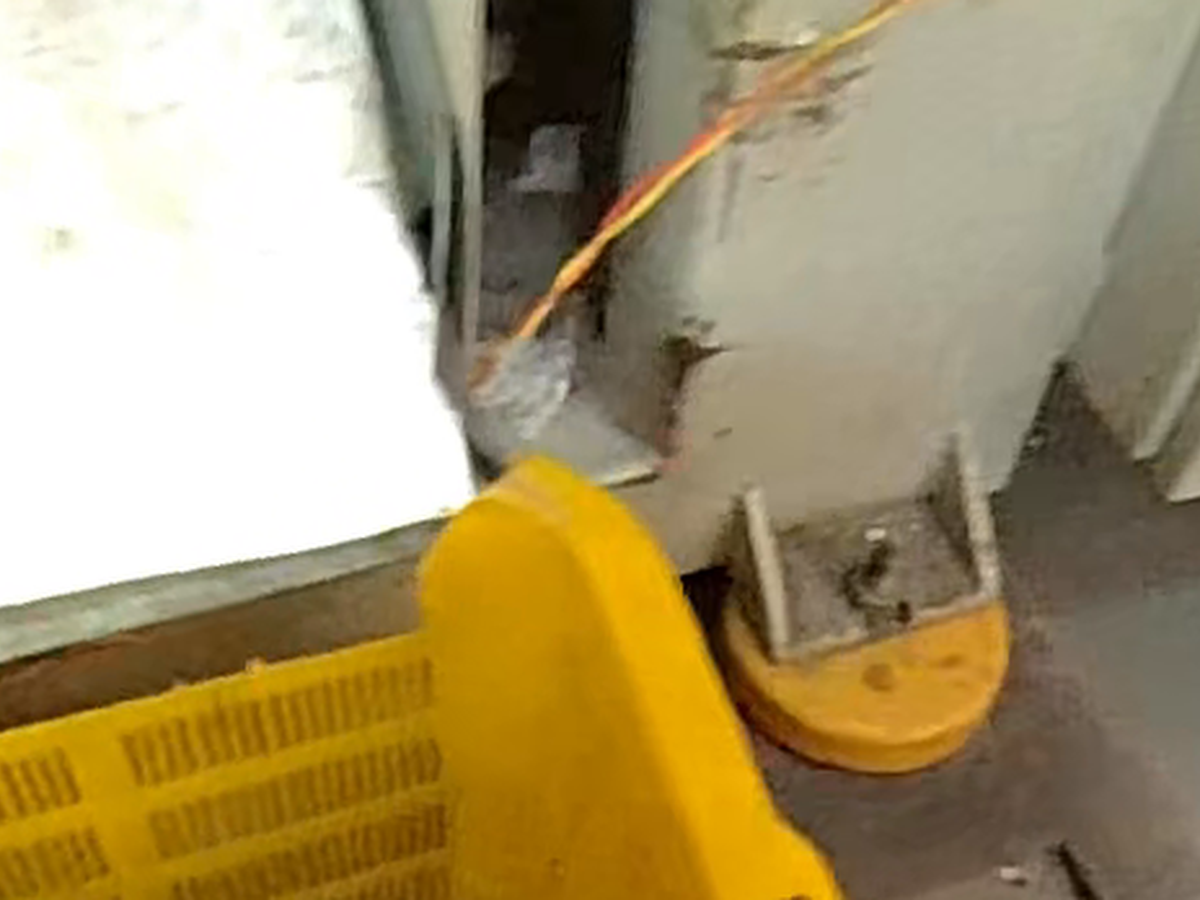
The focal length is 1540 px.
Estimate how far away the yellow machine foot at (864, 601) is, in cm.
73.0
